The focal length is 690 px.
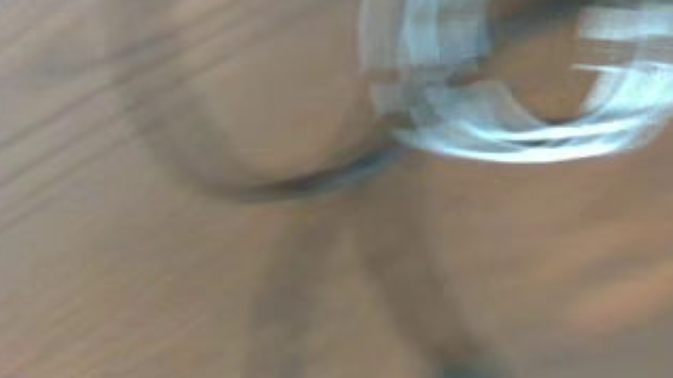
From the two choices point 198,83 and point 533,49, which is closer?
point 533,49

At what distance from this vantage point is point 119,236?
0.38 m

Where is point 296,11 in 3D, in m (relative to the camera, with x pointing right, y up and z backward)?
(-0.020, 0.090, -0.352)

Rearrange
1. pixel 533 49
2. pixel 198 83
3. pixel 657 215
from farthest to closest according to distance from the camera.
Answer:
pixel 198 83 > pixel 533 49 > pixel 657 215

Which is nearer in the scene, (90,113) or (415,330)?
(415,330)

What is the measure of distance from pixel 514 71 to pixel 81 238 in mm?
248

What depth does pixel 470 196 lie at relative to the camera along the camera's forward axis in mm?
297

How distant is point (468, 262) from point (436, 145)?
0.178 feet

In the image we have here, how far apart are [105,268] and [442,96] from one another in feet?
0.66

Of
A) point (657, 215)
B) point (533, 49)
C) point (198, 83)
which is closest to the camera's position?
point (657, 215)

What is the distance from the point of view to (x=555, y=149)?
0.28 meters

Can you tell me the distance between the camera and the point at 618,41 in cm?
28.2

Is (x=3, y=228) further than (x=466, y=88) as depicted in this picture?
Yes

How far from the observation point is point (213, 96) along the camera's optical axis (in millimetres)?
365

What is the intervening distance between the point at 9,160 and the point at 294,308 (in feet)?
0.70

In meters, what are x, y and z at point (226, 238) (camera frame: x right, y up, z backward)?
(-0.054, -0.025, -0.347)

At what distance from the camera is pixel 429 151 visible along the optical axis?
0.31 meters

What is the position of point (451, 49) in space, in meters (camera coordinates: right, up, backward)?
(0.053, 0.064, -0.313)

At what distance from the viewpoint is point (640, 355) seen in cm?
25.8

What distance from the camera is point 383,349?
302 millimetres

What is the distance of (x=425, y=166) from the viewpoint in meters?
0.31

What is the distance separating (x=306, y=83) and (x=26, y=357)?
8.61 inches

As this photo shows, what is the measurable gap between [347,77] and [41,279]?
0.684 feet
